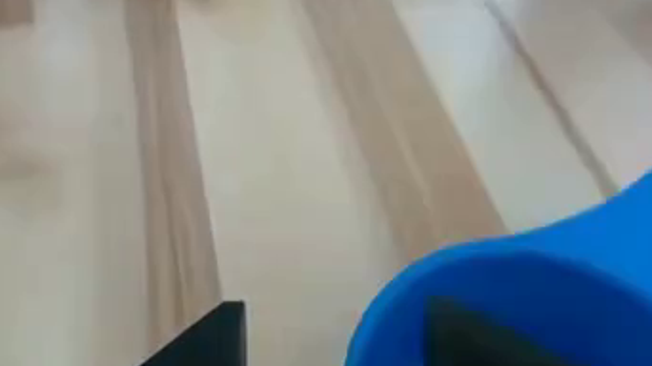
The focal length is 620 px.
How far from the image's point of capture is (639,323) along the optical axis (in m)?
0.135

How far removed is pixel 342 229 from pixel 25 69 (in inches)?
5.46

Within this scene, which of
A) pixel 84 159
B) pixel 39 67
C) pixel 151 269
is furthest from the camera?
pixel 39 67

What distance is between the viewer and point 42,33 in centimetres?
24.7

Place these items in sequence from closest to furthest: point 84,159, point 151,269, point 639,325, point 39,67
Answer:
1. point 639,325
2. point 151,269
3. point 84,159
4. point 39,67

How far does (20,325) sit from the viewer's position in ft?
0.523

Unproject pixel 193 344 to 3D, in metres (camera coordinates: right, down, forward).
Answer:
(-0.018, 0.022, 0.082)

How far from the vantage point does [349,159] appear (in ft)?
0.707

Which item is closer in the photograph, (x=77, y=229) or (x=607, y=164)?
(x=77, y=229)

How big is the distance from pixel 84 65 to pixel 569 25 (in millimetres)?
209

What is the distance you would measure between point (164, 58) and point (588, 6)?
0.195m

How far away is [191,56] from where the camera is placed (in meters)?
0.246

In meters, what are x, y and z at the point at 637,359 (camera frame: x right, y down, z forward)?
(0.067, 0.039, 0.137)

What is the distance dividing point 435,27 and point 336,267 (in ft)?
0.450

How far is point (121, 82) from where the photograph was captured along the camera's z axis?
23.1cm

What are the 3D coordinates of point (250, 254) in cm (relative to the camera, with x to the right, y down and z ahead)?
(-2.3, 2.2, 18.4)

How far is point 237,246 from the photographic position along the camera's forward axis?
185 millimetres

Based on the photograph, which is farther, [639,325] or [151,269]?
[151,269]

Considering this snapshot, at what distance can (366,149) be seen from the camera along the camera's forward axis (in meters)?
0.219

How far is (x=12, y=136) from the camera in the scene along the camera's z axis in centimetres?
20.6

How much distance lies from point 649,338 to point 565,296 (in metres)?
0.018

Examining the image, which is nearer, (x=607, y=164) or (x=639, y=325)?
(x=639, y=325)

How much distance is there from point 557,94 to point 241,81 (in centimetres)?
12.4
